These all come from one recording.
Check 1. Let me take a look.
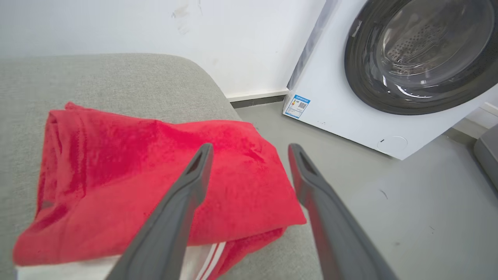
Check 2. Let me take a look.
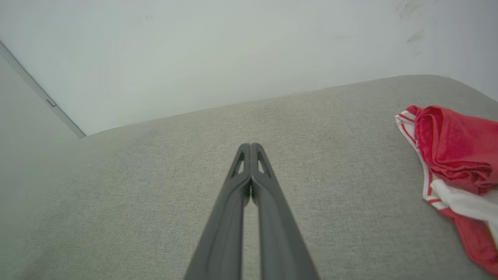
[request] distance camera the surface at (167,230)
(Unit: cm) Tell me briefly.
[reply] 24.3 centimeters.
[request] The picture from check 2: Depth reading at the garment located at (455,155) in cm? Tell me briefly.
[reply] Maybe 19.0 centimeters.
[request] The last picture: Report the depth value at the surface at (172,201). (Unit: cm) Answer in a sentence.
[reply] That's 27.4 centimeters.
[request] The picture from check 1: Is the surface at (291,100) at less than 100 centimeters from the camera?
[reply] Yep
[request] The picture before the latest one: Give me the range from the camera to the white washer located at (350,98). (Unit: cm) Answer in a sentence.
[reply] I'd say 72.3 centimeters.
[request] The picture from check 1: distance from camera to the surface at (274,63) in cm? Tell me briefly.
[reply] About 74.8 centimeters.
